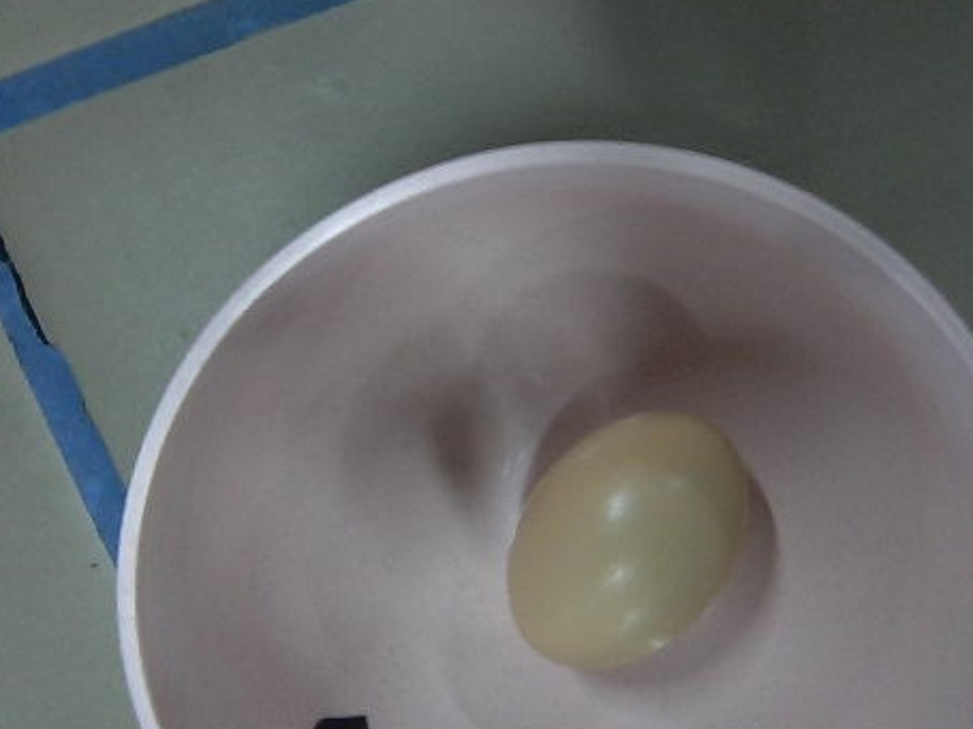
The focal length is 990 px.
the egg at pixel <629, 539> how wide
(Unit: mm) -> 56 mm
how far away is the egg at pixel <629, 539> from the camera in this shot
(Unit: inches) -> 7.4 in
